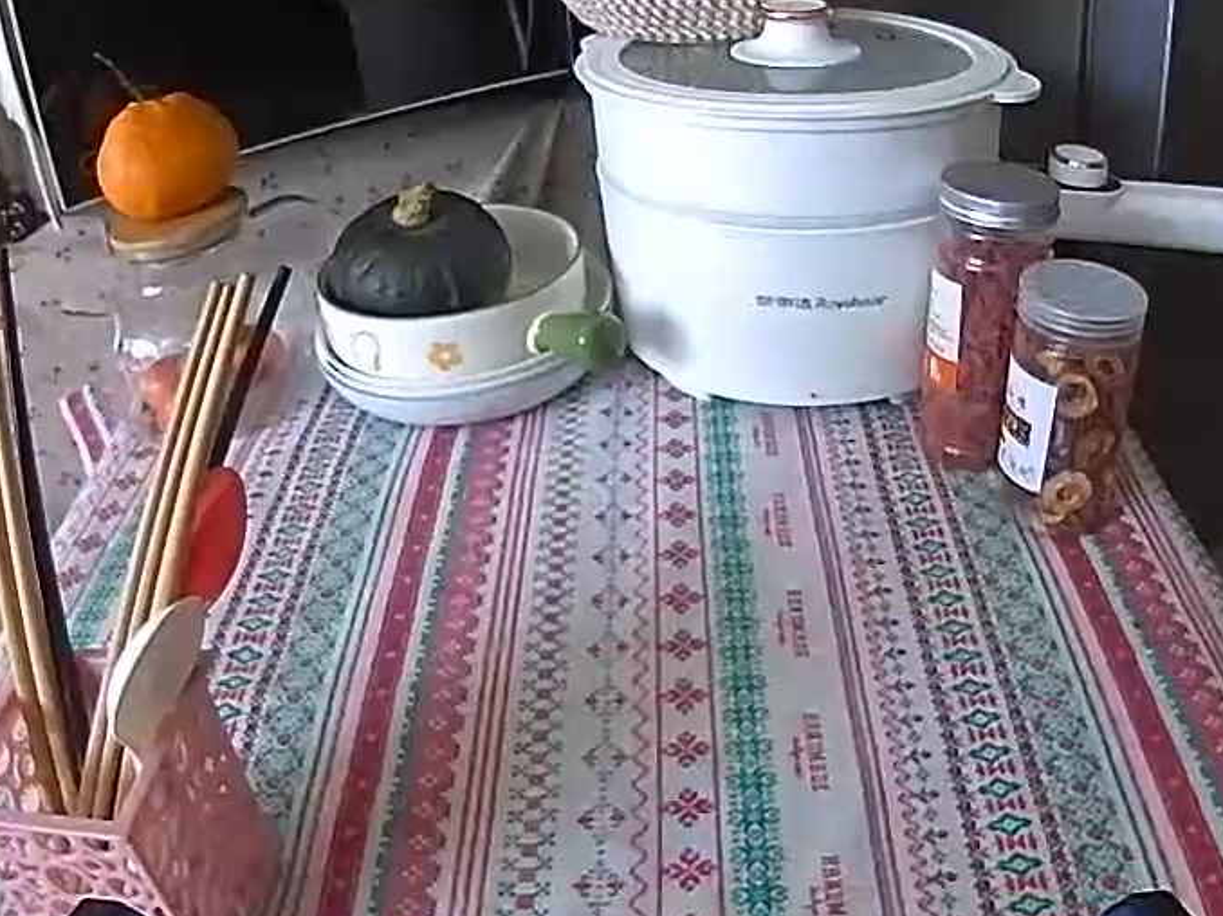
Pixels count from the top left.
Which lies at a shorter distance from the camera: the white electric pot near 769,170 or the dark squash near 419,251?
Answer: white electric pot
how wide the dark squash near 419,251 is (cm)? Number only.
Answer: 10.0
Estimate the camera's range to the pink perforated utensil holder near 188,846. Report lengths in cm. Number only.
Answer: 31.4
